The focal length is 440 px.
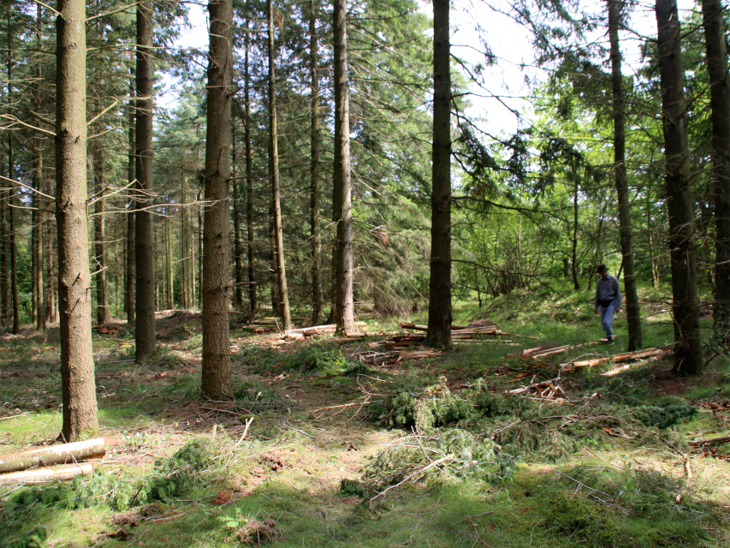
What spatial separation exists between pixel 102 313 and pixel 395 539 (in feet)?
71.1

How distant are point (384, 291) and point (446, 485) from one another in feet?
42.0

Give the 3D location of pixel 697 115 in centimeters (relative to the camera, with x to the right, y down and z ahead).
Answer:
(728, -347, 944)

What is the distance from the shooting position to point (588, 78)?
344 inches

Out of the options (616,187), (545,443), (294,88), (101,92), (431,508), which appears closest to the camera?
(431,508)

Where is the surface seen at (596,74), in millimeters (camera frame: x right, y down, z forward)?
(4651, -3989, 8727)

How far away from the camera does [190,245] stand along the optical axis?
36.6 meters

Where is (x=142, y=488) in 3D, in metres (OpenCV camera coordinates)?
(-1.92, 1.86, 3.92)

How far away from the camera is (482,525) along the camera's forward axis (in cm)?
334

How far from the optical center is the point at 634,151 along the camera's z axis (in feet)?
36.7

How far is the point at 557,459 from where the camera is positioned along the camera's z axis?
14.1ft

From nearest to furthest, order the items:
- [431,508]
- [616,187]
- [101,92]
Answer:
[431,508] < [616,187] < [101,92]

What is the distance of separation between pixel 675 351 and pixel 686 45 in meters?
8.16

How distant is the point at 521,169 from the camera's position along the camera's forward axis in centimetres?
961

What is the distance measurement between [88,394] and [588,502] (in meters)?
4.72

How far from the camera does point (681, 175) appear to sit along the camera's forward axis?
635cm

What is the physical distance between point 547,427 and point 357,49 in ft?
41.3

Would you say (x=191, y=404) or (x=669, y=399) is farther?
(x=191, y=404)

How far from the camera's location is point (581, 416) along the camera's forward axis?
16.8 ft

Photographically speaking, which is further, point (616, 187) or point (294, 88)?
point (294, 88)

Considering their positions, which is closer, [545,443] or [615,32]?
[545,443]

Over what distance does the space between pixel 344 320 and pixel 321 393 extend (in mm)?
6467

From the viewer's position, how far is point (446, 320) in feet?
34.3
